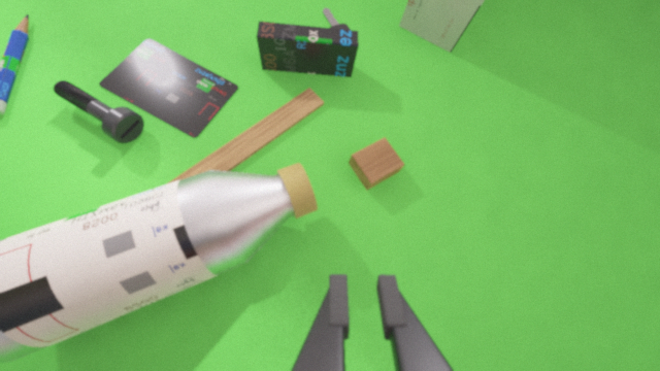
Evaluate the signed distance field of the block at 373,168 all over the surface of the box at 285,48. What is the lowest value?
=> ~65 mm.
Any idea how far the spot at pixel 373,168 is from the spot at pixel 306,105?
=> ~72 mm.
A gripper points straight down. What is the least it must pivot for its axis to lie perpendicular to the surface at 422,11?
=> ~90 deg.
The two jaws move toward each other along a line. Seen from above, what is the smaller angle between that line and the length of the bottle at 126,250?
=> ~24 deg.
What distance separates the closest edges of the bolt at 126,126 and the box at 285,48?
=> ~92 mm.
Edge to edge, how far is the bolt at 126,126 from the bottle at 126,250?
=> ~53 mm.
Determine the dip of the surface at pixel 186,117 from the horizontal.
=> ~0 deg.
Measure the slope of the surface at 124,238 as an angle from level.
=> ~3 deg.
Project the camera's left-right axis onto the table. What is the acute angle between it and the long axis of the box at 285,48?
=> ~1 deg.
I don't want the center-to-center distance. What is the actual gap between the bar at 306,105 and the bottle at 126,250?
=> ~9 mm.
